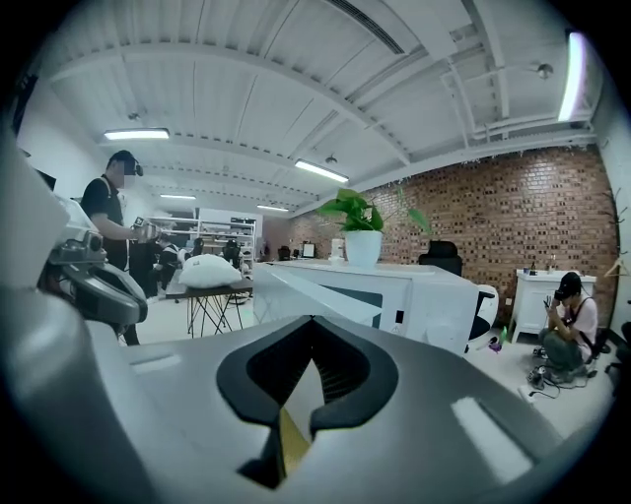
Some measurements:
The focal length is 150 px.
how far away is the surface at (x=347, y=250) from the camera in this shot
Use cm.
about 37 cm

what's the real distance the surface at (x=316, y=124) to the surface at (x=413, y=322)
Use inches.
about 107 in

